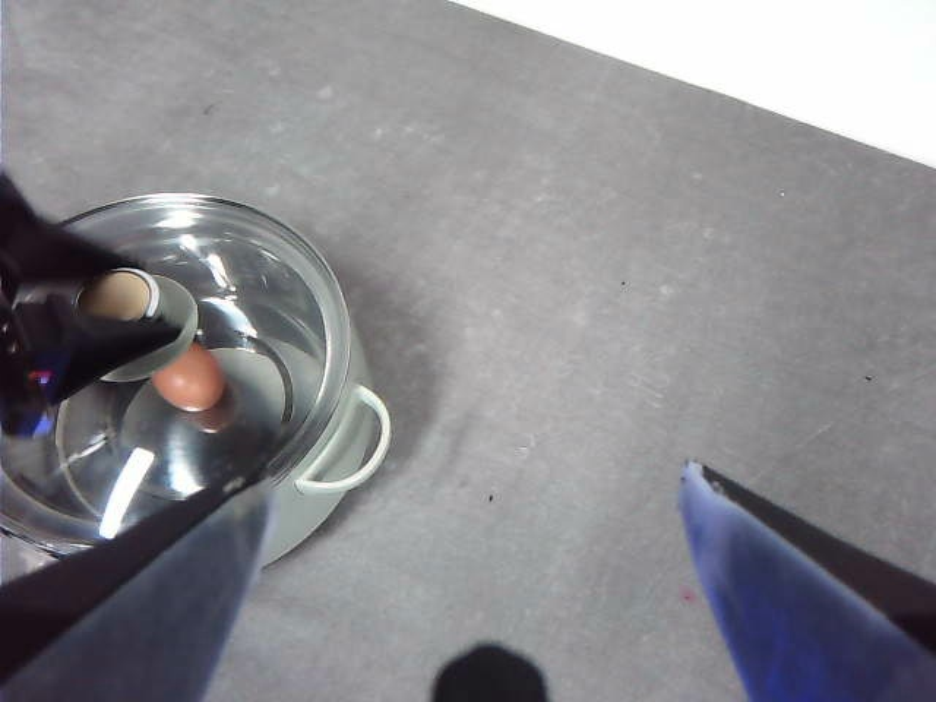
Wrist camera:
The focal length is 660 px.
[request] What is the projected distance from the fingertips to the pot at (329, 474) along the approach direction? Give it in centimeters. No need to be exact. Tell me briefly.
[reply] 23 centimeters more.
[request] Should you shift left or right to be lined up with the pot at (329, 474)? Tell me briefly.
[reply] Left, no doubt.
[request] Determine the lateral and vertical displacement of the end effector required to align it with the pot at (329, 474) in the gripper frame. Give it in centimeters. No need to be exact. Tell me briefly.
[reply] Shift 9 centimeters left and 15 centimeters down.
